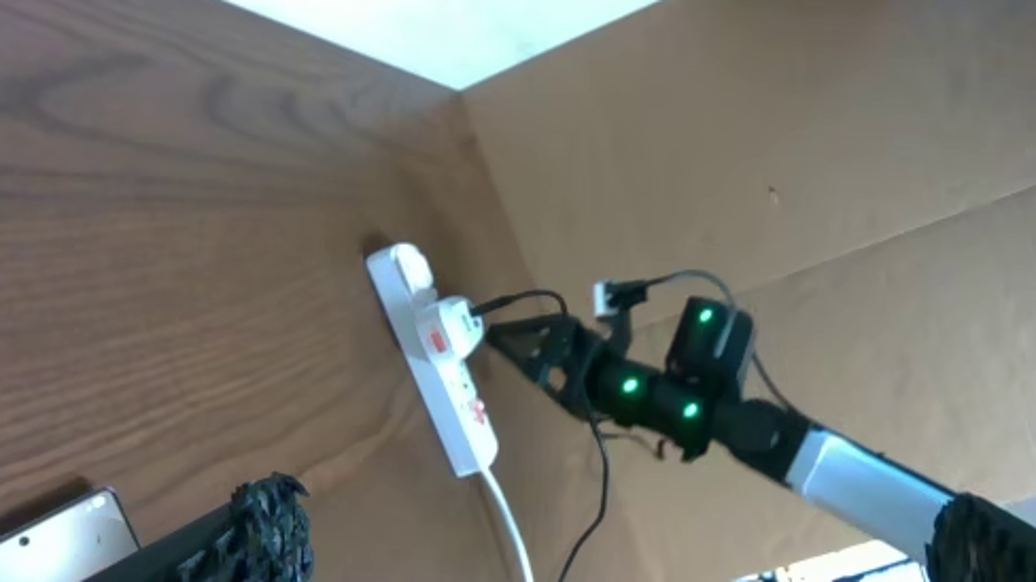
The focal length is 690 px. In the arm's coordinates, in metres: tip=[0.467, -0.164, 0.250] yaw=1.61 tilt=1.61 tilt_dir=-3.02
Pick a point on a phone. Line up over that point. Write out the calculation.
Phone: pixel (68, 544)
Where the gripper would land: left of the picture
Gap right in the picture ≈ 0.024 m
Gap up in the picture ≈ 0.135 m
Picture right, in the arm's axes = (cos(yaw), sin(yaw)) = (cos(1.61), sin(1.61)) = (-0.039, 0.999)
Picture up, in the arm's axes = (-sin(yaw), cos(yaw)) = (-0.999, -0.039)
Move = gap right * picture right + gap up * picture up = 0.024 * (-0.039, 0.999) + 0.135 * (-0.999, -0.039) = (-0.136, 0.019) m
Goal = tip + move = (0.467, -0.164) + (-0.136, 0.019) = (0.331, -0.145) m
Length of the move = sqrt((-0.136)^2 + 0.019^2) = 0.137 m
Lined up before moving (within 0.02 m)? 0.137 >= 0.02, so no
